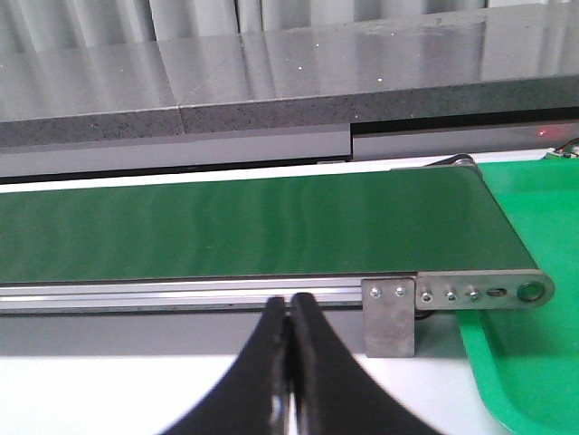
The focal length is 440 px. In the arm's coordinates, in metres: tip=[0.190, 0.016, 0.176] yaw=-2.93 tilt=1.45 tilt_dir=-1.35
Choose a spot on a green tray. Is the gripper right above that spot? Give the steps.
Green tray: at (523, 352)
Spot straight below the gripper: below the picture
Gap right in the picture ≈ 0.141 m
Gap up in the picture ≈ 0.135 m
Picture right, in the arm's axes = (cos(yaw), sin(yaw)) = (cos(-2.93), sin(-2.93)) = (-0.978, -0.210)
Picture up, in the arm's axes = (-sin(yaw), cos(yaw)) = (0.210, -0.978)
Move = gap right · picture right + gap up · picture up = 0.141 · (-0.978, -0.210) + 0.135 · (0.210, -0.978) = (-0.110, -0.162) m
Goal = tip + move = (0.190, 0.016) + (-0.110, -0.162) = (0.080, -0.146) m
Distance to move = √((-0.110)² + (-0.162)²) = 0.196 m
Lined up (within 0.02 m)? 0.196 ≥ 0.02, so no
